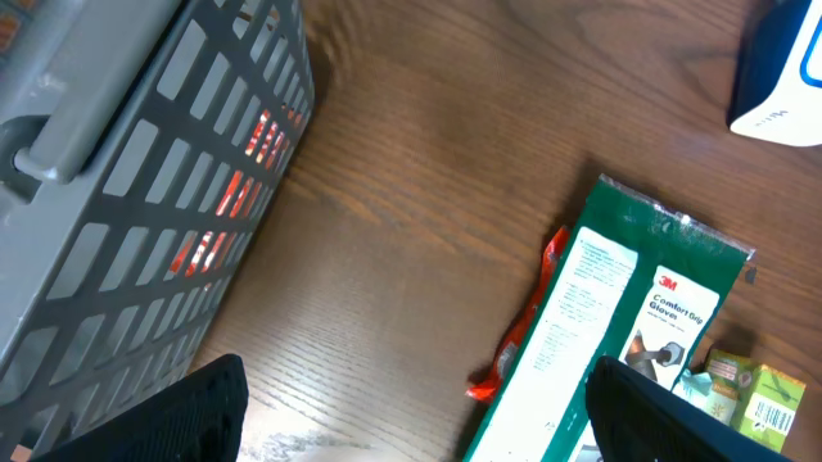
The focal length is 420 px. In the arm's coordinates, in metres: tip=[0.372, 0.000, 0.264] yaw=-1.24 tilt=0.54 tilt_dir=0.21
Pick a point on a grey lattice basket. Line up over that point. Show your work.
Grey lattice basket: at (126, 236)
Where the gripper would land: (390, 295)
Gap right in the image ≈ -0.105 m
Gap up in the image ≈ 0.036 m
Image right, in the arm's axes = (cos(yaw), sin(yaw)) = (cos(-1.24), sin(-1.24)) = (0.325, -0.946)
Image up, in the arm's axes = (-sin(yaw), cos(yaw)) = (0.946, 0.325)
Move = gap right × image right + gap up × image up = -0.105 × (0.325, -0.946) + 0.036 × (0.946, 0.325) = (0.000, 0.111) m
Goal = tip + move = (0.372, 0.000) + (0.000, 0.111) = (0.372, 0.111) m
Distance to move = √(0.000² + 0.111²) = 0.111 m
Lined up to begin with (within 0.02 m)? 0.111 ≥ 0.02, so no
